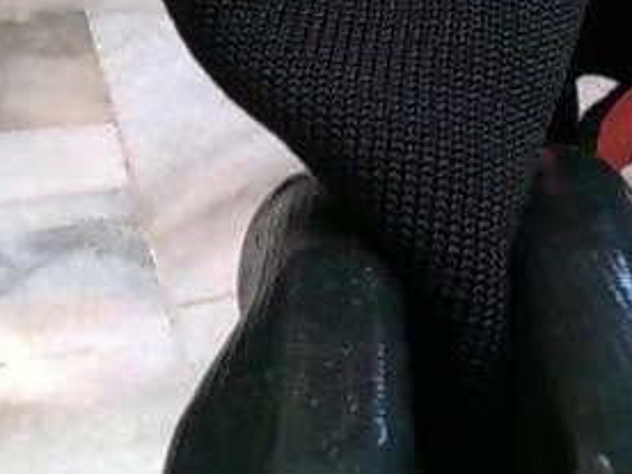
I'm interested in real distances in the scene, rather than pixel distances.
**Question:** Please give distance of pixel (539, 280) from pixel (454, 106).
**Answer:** 1.5 cm.

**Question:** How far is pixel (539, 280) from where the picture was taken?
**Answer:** 6.9 cm.

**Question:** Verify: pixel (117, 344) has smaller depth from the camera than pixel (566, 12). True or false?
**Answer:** False.

